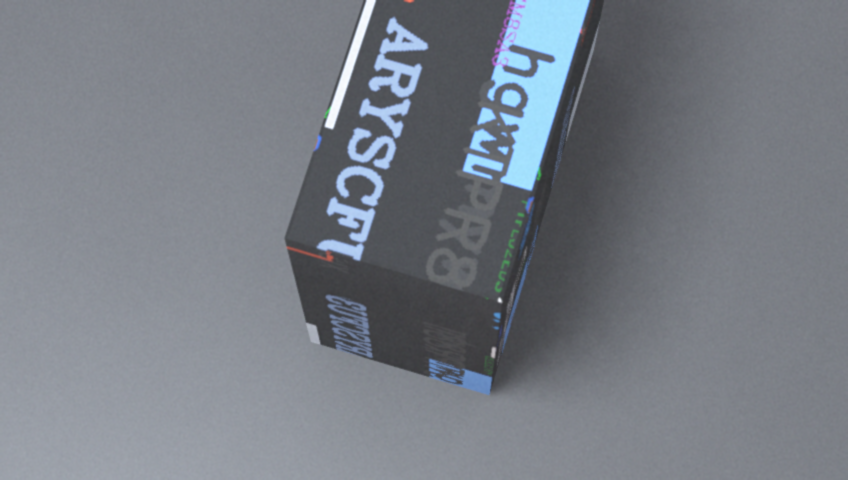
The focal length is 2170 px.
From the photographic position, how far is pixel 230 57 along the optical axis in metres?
0.527

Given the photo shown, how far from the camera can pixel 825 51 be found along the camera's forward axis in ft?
1.728

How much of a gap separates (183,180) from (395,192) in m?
0.113

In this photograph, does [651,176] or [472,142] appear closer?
[472,142]

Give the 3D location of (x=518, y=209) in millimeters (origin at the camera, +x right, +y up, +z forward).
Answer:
(18, 6, 418)

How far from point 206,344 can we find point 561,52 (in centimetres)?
12.9

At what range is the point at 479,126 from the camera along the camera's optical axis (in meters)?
0.422

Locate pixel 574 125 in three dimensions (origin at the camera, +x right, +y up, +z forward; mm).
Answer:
(36, 28, 522)

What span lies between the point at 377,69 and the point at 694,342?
12.5 centimetres

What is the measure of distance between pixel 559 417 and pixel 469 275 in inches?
3.89

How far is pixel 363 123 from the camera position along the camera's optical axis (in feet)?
1.385

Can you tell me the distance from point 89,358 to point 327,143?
0.378ft

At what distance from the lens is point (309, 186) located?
16.49 inches

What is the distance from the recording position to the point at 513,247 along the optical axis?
1.363ft

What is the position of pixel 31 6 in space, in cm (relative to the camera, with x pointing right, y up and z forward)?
(-9.6, 5.7, 53.1)

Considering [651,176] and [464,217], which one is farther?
[651,176]

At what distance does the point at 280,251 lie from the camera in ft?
1.688

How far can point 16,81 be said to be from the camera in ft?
1.725

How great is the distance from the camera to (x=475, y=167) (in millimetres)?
420

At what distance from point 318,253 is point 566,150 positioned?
0.382 feet

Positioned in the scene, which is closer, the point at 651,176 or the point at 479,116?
the point at 479,116
